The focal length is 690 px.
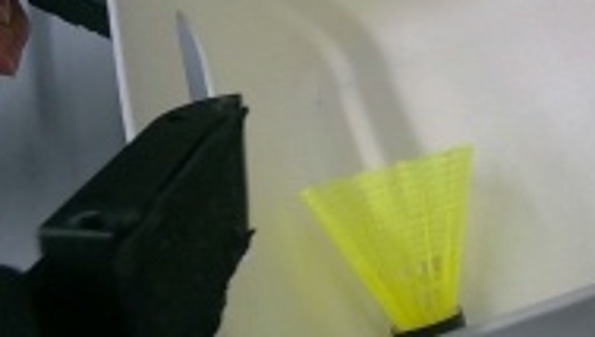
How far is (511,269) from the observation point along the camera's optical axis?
0.262 meters

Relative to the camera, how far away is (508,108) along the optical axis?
0.287 meters

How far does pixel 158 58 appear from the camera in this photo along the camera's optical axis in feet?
0.606

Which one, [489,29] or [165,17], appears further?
[489,29]

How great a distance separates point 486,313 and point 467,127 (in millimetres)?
78

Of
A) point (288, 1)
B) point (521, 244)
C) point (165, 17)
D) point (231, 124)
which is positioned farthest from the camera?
point (288, 1)

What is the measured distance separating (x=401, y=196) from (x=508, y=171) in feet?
0.158

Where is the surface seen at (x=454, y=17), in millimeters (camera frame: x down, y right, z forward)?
(-70, 73, 308)

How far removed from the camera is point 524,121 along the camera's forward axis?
28.3 cm

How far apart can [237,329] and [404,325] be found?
12.1cm

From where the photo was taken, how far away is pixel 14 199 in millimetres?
338

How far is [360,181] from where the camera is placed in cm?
27.4

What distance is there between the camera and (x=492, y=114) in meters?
0.288

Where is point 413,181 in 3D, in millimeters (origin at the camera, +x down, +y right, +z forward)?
(5, 47, 272)

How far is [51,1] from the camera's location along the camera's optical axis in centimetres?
22.4

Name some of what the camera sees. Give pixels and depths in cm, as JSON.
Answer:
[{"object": "yellow shuttlecock", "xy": [407, 234], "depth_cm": 25.8}]

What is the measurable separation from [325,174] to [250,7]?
2.99 inches

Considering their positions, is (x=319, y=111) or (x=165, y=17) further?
(x=319, y=111)
